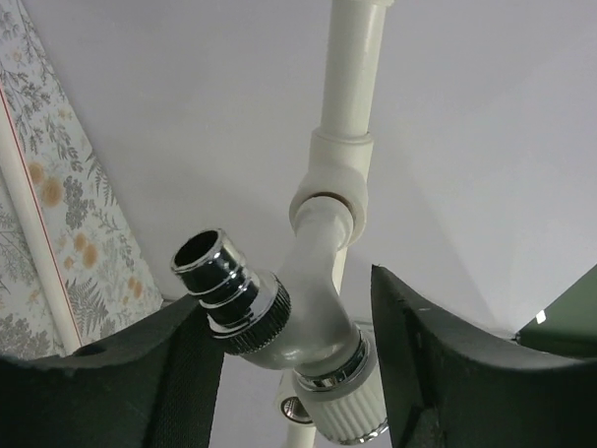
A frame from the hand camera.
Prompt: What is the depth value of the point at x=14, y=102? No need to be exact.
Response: 46 cm

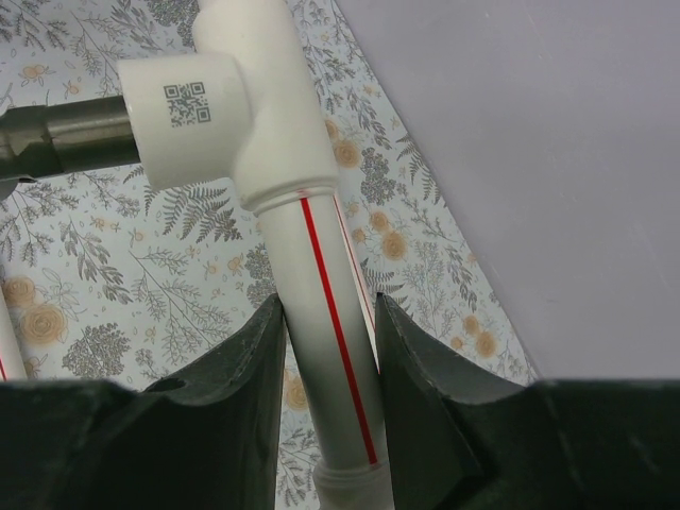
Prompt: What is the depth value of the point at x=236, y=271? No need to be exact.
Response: 50 cm

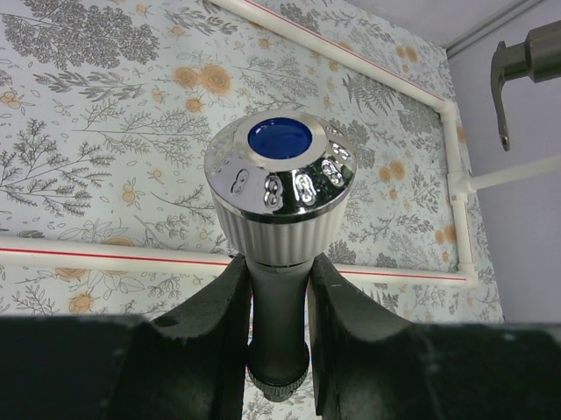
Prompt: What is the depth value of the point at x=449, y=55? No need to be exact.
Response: 87 cm

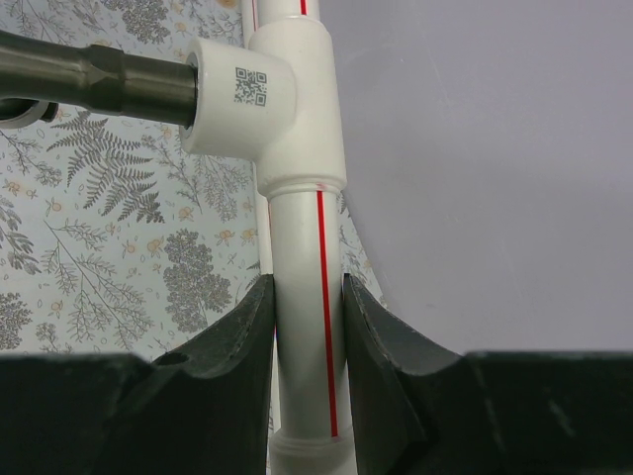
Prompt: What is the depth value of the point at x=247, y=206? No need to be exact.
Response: 56 cm

